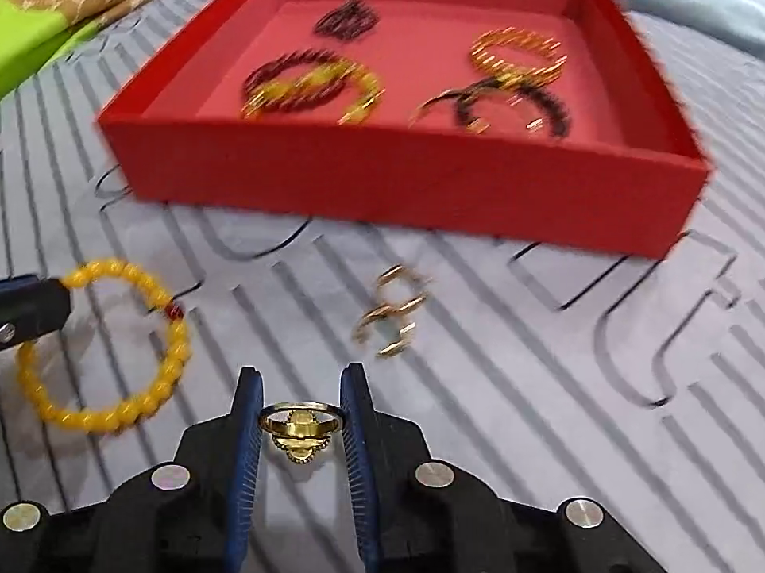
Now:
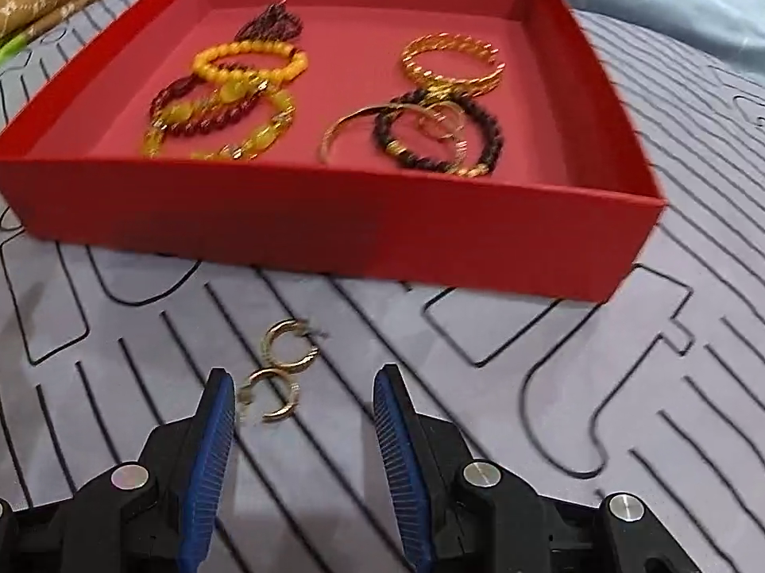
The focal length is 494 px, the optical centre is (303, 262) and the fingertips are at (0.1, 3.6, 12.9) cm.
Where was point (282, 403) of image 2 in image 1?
[397, 340]
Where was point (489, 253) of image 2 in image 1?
[567, 211]
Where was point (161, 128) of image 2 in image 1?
[259, 103]
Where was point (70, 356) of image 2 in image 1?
[185, 304]
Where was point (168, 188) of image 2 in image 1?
[276, 150]
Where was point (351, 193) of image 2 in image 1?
[443, 155]
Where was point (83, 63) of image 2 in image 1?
[183, 42]
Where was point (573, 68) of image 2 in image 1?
[624, 59]
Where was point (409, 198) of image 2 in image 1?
[494, 161]
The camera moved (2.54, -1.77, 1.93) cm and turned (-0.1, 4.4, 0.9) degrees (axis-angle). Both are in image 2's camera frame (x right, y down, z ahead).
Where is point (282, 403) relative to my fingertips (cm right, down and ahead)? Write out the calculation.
Match in image 1: (397, 340)
Lens distortion: small
Without the rotation = (397, 340) rotated by (0.1, -4.4, -0.9) degrees = (359, 337)
Disparity in x = 359 - 282 = 77 px
Pixels from centre = 359 - 303 = 56 px
Depth = (focal length * move right - pixels from centre * move ahead) / disparity = (494 * 2.54 - 56 * 1.93) / 77 = (1254.76 - 108.08) / 77 = 1146.68 / 77 = 14.9 cm
Right of the camera: about -0.6 cm
Down from the camera: about 4.4 cm
Offset = (right, down, depth) - fingertips = (-0.6, 4.4, 14.9) - (0.1, 3.6, 12.9) = (-0.7, 0.8, 2.0) cm
Would the fingertips close on that exact spot? no
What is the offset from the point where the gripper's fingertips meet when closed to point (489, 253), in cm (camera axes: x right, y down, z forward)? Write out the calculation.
Match in image 1: (567, 211)
Lens distortion: too large to triangulate
Depth: about 14.4 cm
Right of the camera: about 5.7 cm
Down from the camera: about -0.3 cm
Offset = (right, down, depth) - fingertips = (5.7, -0.3, 14.4) - (0.1, 3.6, 12.9) = (5.6, -3.9, 1.5) cm
Would the fingertips close on that exact spot? no
